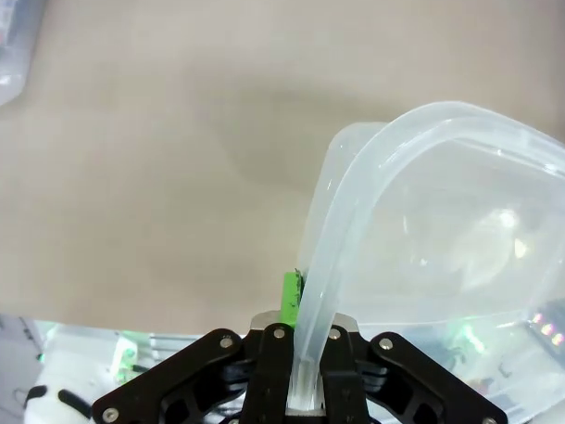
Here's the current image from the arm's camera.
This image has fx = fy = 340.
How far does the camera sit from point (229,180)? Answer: Around 0.309 m
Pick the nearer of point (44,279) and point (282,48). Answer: Point (282,48)
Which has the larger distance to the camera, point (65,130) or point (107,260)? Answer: Point (107,260)
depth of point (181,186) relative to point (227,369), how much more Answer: Around 0.207 m
